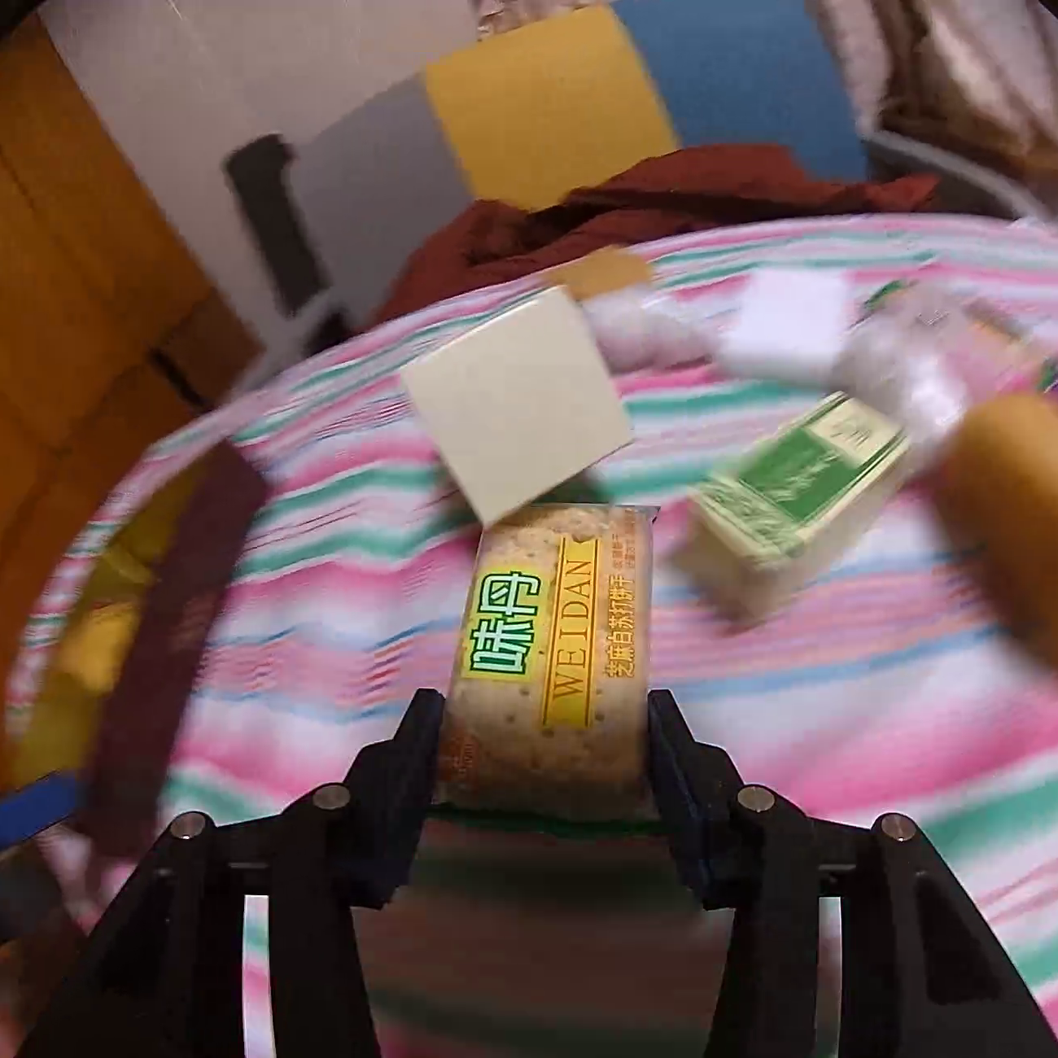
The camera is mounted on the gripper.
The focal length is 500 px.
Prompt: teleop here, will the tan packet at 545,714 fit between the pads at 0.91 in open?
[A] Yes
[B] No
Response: [B]

